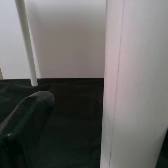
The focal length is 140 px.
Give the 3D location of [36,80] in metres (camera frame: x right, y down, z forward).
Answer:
(-0.182, -0.014, 0.544)

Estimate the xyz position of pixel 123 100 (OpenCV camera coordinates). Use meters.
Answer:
(0.017, 0.007, 0.062)

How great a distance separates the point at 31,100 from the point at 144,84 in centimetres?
5.4

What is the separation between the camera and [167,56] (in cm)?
5.2

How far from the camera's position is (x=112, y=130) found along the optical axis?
0.07 meters

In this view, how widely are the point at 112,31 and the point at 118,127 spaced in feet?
0.14

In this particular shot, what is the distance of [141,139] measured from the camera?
0.07 meters

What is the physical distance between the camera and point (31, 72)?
53.9 cm

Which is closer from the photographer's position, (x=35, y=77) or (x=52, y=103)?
(x=52, y=103)

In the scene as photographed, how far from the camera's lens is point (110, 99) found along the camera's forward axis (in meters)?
0.07

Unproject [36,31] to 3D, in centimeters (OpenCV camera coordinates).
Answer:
(-17.3, -19.1, 51.5)

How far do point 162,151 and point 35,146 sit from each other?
63mm

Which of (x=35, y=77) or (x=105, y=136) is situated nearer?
(x=105, y=136)

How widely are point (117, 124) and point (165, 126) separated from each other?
2.2cm

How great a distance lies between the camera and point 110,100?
6.7 centimetres

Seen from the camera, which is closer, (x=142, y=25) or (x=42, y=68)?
(x=142, y=25)

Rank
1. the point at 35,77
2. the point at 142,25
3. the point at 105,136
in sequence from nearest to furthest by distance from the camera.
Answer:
the point at 142,25
the point at 105,136
the point at 35,77

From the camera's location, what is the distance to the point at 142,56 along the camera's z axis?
54mm

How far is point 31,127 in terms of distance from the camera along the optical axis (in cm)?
6.4

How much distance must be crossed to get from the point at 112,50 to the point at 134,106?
0.084 feet

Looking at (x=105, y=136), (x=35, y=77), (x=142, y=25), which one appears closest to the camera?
(x=142, y=25)

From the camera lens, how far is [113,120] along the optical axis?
0.225 ft
